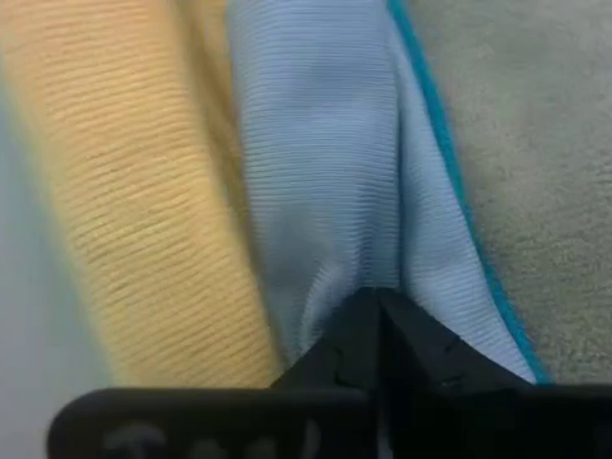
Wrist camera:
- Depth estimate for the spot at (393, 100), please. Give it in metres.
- 0.101 m.
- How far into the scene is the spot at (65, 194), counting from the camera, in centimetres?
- 9.8 cm.
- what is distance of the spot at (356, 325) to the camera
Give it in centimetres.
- 8.0 cm.
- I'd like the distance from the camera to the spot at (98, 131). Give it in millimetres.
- 101 mm.
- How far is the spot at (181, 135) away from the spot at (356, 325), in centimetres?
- 6.2 cm.
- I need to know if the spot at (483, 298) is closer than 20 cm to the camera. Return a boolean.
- True
